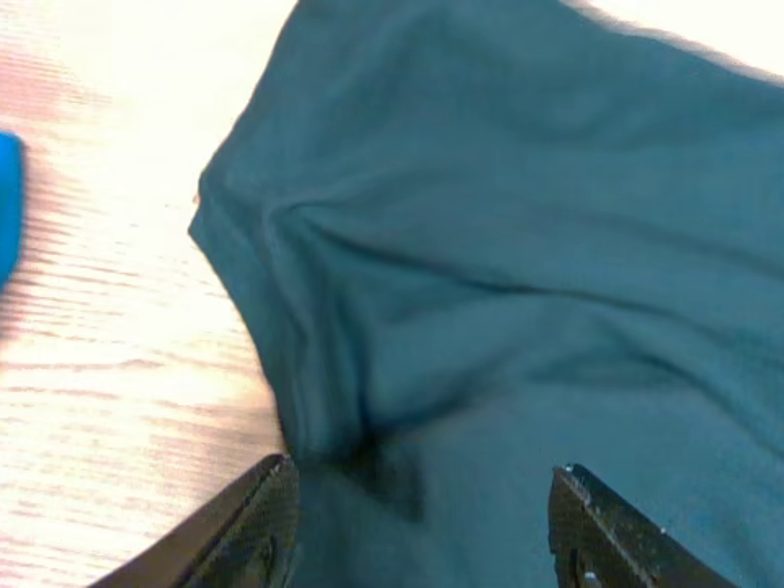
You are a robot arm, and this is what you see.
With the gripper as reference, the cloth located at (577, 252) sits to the right.
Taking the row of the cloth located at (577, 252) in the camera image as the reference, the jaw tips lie below it.
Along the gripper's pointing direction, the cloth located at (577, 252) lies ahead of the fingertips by 16.0 cm.
